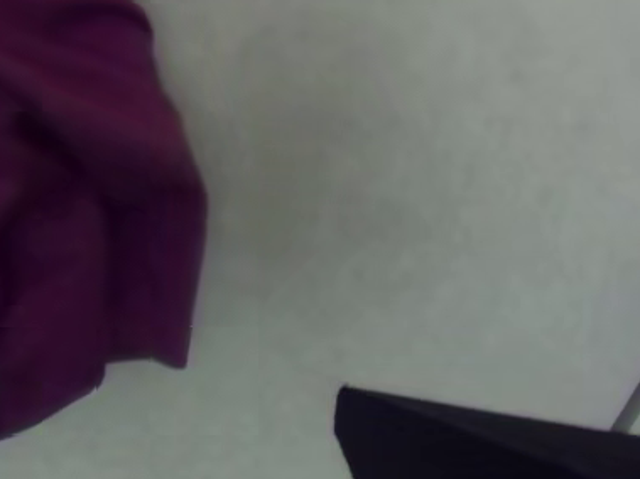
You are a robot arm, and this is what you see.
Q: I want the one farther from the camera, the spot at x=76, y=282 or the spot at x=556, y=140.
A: spot at x=556, y=140
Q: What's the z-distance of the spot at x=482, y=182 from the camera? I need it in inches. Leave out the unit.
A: 6.6
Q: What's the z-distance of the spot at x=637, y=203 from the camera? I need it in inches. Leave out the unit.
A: 7.9
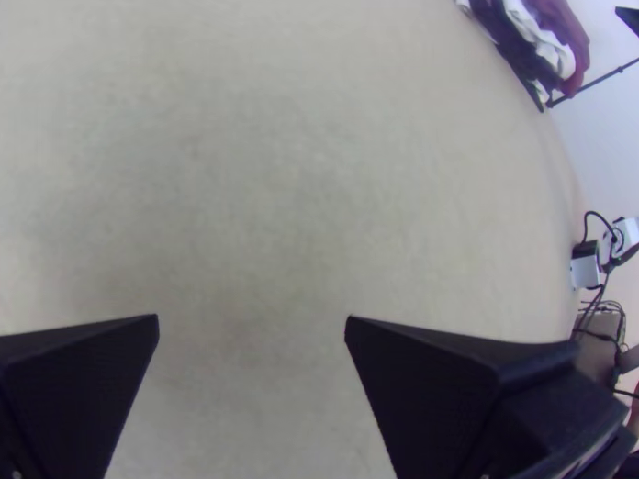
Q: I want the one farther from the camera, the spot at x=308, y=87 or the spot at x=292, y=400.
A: spot at x=308, y=87
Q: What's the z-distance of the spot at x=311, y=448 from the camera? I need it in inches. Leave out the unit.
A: 6.3
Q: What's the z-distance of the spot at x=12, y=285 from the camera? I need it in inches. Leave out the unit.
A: 3.9
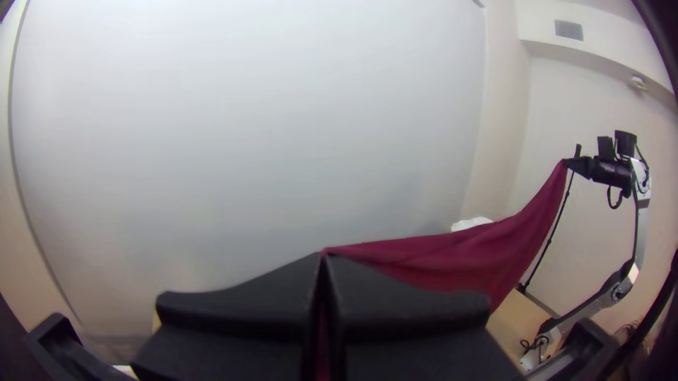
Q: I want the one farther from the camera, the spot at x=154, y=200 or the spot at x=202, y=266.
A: spot at x=202, y=266
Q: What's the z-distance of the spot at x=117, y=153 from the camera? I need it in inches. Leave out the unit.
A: 16.9
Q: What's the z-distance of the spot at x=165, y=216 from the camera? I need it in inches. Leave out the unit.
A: 21.3
